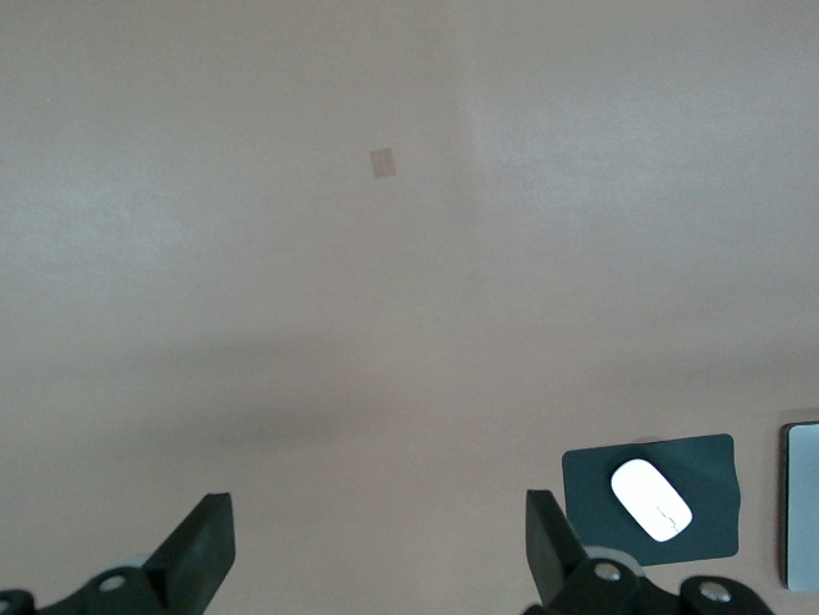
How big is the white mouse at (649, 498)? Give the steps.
Physical size ≈ 11.0 cm
Edge pixels: (621, 465), (679, 532)
Apparent size = √((679 - 621)² + (532 - 465)²) = 89 px
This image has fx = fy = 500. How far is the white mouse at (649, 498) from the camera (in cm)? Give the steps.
Distance = focal length × physical size / apparent size = 500 × 11.0 / 89 = 61.8 cm
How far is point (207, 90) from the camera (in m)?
0.53
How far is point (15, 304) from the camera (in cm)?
56.7
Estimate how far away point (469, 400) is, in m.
0.58
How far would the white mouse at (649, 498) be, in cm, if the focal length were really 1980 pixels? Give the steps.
Distance = focal length × physical size / apparent size = 1980 × 11.0 / 89 = 244.7 cm
